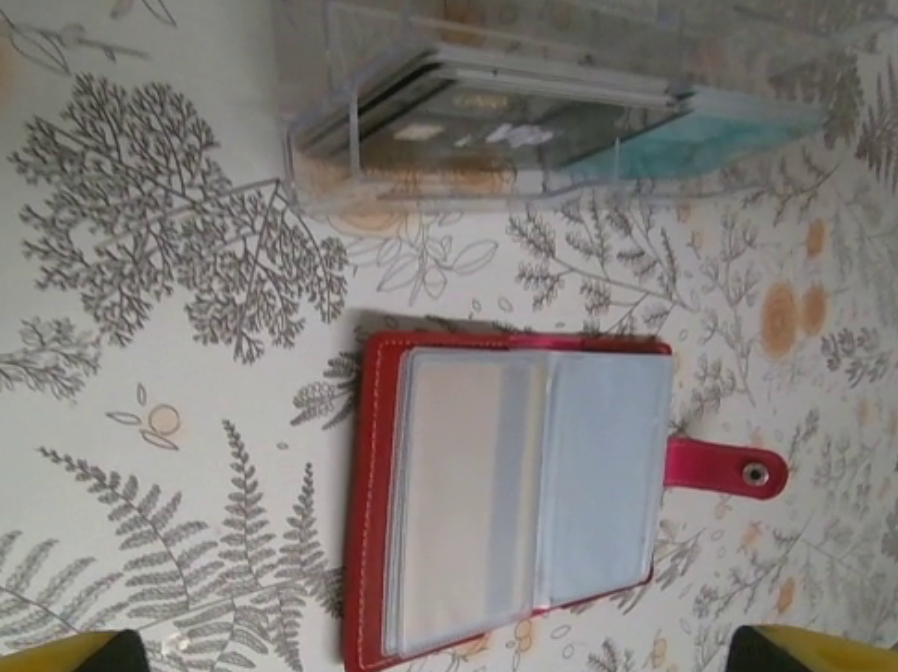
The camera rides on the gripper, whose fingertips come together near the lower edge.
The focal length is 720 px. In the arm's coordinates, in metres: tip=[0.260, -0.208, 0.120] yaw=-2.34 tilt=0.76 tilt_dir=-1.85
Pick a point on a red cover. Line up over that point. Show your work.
Red cover: at (698, 465)
Spot straight below the gripper: (151, 500)
Gap right in the image ~ 0.220 m
Gap up in the image ~ -0.022 m (as if seen from straight overhead; perspective puts the point's pixel above the landing spot)
Image right, in the arm's axes = (cos(yaw), sin(yaw)) = (cos(-2.34), sin(-2.34)) = (-0.696, -0.718)
Image up, in the arm's axes = (-sin(yaw), cos(yaw)) = (0.718, -0.696)
Move = gap right * image right + gap up * image up = 0.220 * (-0.696, -0.718) + (-0.022) * (0.718, -0.696) = (-0.169, -0.143) m
Goal = tip + move = (0.260, -0.208) + (-0.169, -0.143) = (0.091, -0.351) m
Distance to move = sqrt((-0.169)**2 + (-0.143)**2) = 0.221 m
Lined up before moving (within 0.02 m)? 0.221 >= 0.02, so no
